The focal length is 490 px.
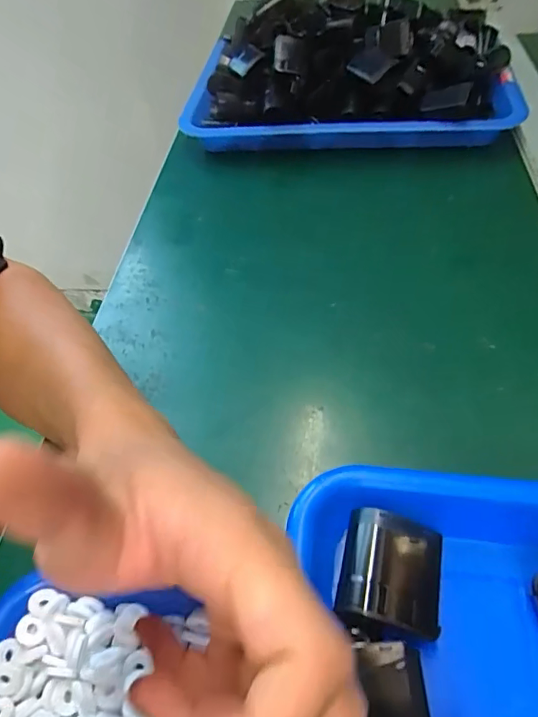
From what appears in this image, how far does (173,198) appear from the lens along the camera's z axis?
0.46m

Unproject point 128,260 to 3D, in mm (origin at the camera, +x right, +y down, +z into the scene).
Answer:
(-117, -81, 404)

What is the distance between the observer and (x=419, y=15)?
0.52 metres

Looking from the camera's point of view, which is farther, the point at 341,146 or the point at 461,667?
the point at 341,146

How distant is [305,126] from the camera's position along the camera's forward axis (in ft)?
1.52

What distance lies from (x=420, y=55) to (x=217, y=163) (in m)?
0.22

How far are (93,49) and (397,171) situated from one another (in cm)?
73.5

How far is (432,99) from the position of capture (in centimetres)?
45.1

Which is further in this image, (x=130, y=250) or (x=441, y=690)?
(x=130, y=250)

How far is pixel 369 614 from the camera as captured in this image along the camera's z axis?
0.18 meters

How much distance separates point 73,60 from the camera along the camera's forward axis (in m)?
0.93

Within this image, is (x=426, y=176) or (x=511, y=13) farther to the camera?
(x=511, y=13)

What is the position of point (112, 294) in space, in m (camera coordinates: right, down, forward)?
(-0.123, -0.050, 0.381)

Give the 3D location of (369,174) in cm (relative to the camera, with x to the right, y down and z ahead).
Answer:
(9.4, -17.3, 46.5)

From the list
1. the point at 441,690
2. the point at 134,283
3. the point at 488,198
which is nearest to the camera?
the point at 441,690

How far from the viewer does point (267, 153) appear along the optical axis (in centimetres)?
49.9

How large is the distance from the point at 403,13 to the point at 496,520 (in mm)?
495

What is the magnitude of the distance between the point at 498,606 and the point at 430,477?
0.190ft

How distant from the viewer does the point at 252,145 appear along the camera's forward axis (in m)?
0.49

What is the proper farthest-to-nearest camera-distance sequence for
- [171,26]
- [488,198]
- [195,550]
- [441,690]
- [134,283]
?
[171,26]
[488,198]
[134,283]
[441,690]
[195,550]

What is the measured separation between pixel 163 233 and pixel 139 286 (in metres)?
0.07

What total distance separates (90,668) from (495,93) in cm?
56.0

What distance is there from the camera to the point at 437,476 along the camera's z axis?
0.21 m
